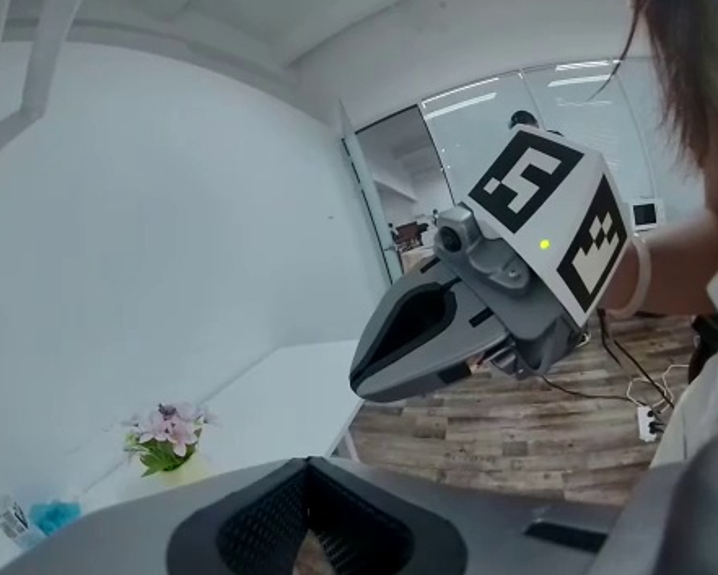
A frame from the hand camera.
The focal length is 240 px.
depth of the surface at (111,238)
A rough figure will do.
approx. 554 mm

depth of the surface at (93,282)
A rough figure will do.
approx. 481 mm

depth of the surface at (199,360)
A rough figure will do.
approx. 752 mm

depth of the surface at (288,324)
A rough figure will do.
approx. 1237 mm

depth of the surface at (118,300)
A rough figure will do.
approx. 541 mm

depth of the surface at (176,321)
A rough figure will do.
approx. 709 mm

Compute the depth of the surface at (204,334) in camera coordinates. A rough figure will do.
approx. 795 mm

